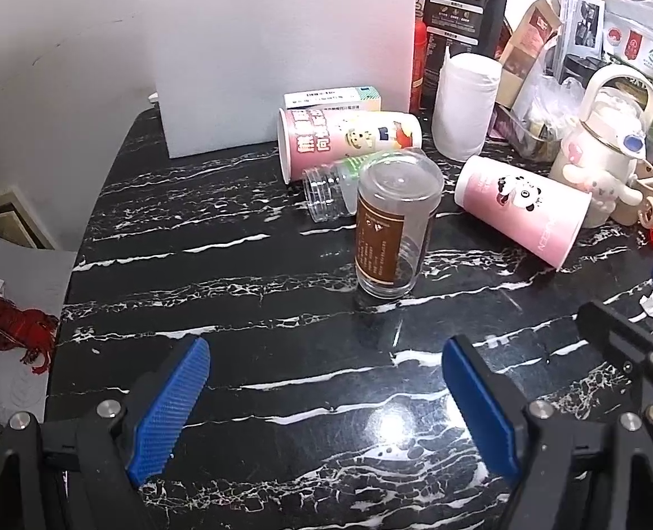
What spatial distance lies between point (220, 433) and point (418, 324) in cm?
18.8

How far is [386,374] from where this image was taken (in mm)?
266

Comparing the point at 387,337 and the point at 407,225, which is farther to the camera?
the point at 387,337

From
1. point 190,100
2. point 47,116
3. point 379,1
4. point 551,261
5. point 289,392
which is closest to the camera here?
point 289,392

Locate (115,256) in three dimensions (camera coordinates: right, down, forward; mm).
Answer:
(-244, -6, 348)

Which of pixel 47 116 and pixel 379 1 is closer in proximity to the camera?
pixel 379 1

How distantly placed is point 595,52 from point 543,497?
74.3 cm

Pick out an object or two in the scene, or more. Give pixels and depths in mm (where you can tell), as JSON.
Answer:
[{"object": "white foam board", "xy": [277, 53], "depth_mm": 375}, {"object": "pink panda paper cup", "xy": [522, 217], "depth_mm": 291}, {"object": "small clear bottle", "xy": [330, 186]}, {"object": "brown label", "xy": [392, 228], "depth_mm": 231}, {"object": "black marble table", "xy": [232, 307], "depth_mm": 309}, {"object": "pink cartoon cup", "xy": [350, 141], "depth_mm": 360}]

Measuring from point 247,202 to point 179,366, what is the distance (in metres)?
0.317

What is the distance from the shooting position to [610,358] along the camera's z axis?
3.99 inches

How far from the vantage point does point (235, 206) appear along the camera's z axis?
38.8 cm

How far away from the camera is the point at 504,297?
30.2cm

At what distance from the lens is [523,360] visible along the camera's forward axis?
0.261 m

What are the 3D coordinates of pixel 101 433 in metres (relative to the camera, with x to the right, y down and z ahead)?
(-0.054, 0.042, 0.064)

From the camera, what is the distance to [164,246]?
35.5 centimetres

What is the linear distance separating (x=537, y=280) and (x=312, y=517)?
30.0 centimetres

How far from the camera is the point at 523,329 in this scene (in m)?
0.280

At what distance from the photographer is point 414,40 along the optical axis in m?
0.367
